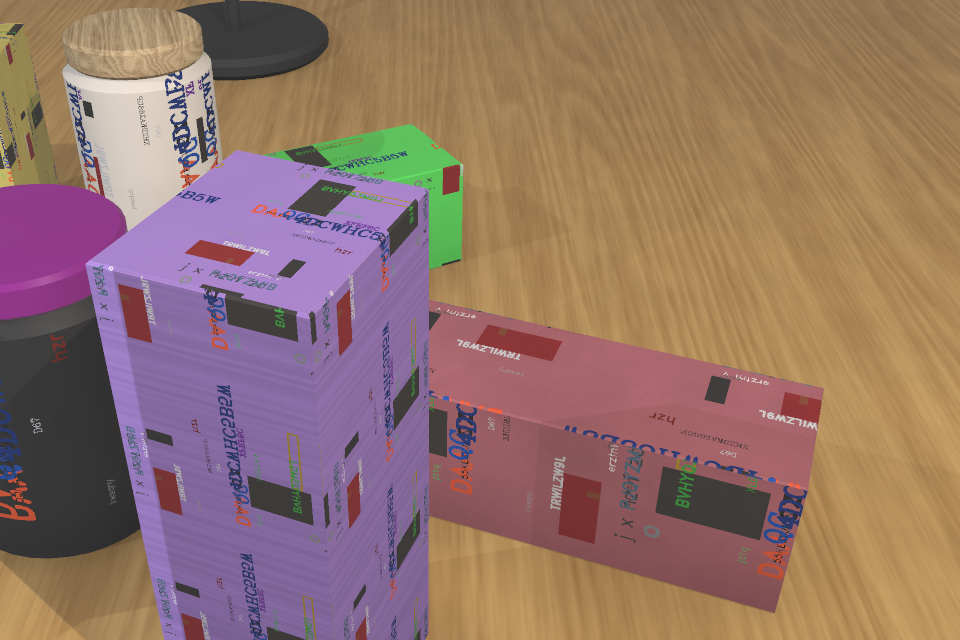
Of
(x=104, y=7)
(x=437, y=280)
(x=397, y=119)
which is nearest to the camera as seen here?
(x=437, y=280)

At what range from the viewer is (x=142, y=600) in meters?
0.437

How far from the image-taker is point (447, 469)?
0.461m

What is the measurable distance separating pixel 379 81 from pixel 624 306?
0.374 m

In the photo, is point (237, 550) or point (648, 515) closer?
point (237, 550)

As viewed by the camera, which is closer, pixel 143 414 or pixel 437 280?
pixel 143 414

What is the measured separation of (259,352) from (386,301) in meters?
0.046

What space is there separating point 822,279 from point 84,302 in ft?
1.446

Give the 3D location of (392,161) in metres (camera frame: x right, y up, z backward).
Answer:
(-0.051, 0.092, -0.626)

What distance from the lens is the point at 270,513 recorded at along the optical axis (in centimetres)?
30.4

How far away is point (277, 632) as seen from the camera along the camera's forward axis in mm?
334

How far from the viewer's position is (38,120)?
641mm

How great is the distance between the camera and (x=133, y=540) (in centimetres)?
46.5

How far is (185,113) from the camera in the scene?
0.548 m

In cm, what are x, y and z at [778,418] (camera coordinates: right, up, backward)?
(12.1, -4.0, -43.6)

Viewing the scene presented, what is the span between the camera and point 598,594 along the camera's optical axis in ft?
1.465

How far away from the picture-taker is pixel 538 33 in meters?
1.008

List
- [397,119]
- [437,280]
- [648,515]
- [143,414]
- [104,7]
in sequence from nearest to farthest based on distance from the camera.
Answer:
[143,414] < [648,515] < [437,280] < [397,119] < [104,7]

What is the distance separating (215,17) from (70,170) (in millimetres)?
278

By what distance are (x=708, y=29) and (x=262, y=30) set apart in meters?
0.420

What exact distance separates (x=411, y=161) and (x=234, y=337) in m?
0.369

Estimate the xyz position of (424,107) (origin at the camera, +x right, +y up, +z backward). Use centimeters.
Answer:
(-4.4, 17.0, -85.8)

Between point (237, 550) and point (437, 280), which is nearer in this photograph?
point (237, 550)
